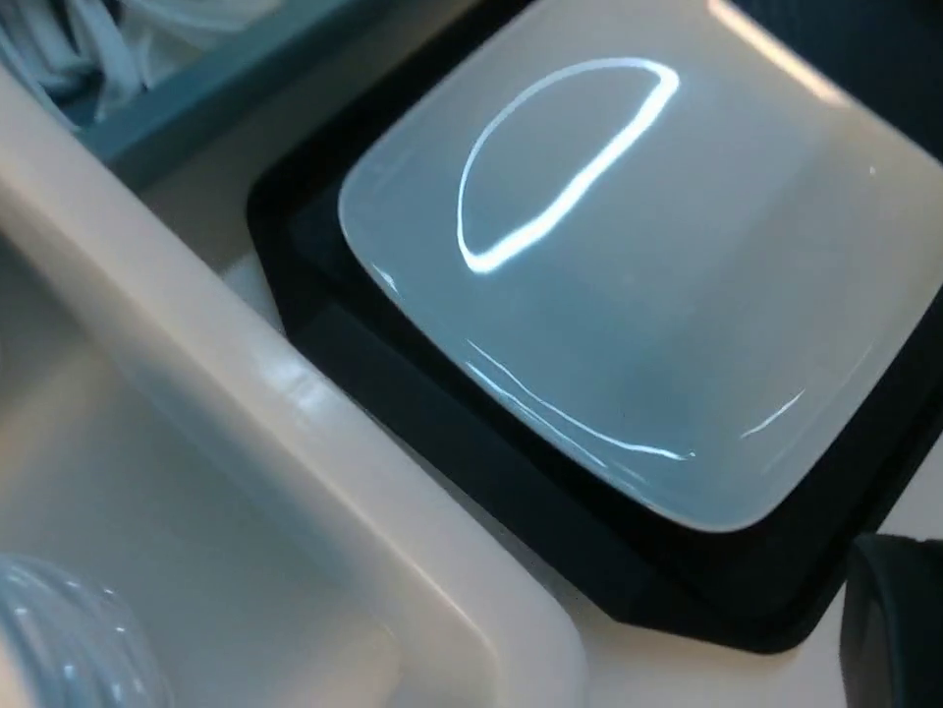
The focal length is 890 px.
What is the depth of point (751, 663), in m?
0.366
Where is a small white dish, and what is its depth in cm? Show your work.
Location: (649, 224)
Edge pixels: (448, 77), (866, 395)
Apparent size = √((866 − 448)² + (395 − 77)²) = 525 px
Actual size ≈ 24.8 cm
Depth = focal length × actual size / apparent size = 890 × 24.8 / 525 = 42.0 cm
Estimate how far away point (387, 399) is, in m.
0.352
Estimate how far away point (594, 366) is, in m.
0.393
